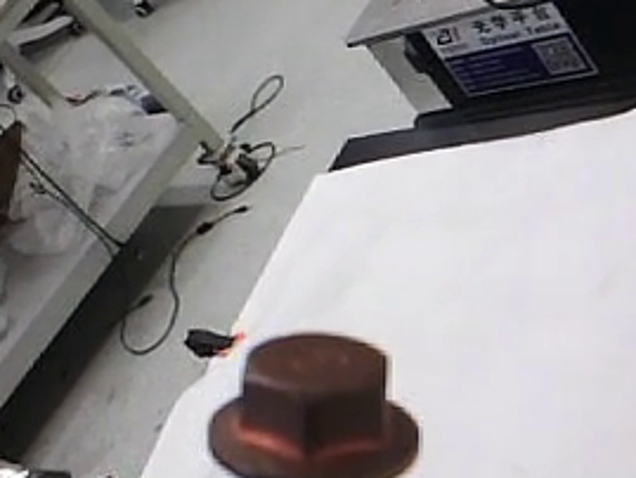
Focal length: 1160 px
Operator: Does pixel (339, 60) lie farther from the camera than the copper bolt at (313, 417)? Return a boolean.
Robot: true
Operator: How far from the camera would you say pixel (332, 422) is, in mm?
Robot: 103 millimeters
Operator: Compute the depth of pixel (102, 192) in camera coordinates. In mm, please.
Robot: 2825 millimeters
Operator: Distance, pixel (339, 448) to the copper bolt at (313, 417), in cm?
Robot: 0.4 centimeters
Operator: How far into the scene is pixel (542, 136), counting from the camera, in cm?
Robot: 75.6 centimeters
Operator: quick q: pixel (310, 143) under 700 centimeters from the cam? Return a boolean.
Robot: true
